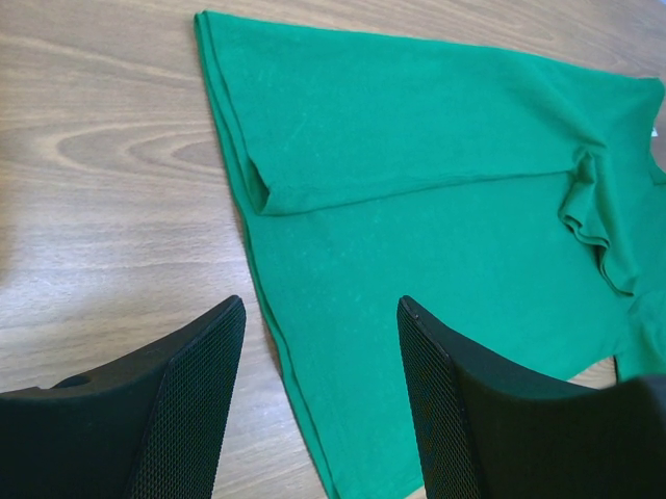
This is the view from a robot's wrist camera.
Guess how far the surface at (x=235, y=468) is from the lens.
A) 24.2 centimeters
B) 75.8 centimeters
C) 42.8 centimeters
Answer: A
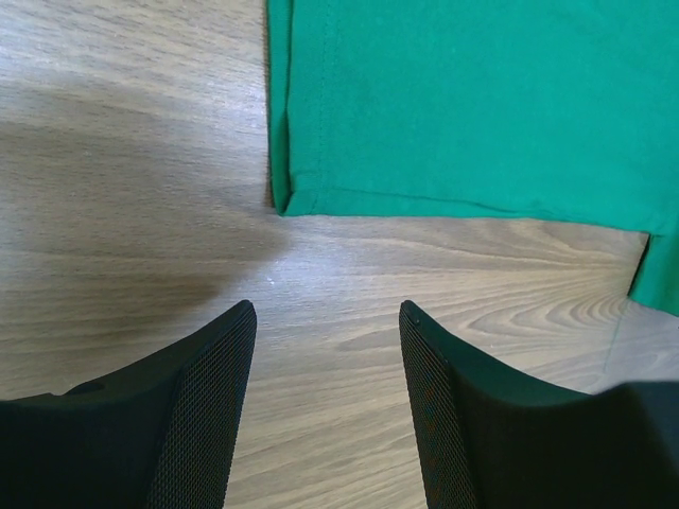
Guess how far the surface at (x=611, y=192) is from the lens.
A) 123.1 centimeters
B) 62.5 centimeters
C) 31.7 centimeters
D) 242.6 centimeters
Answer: C
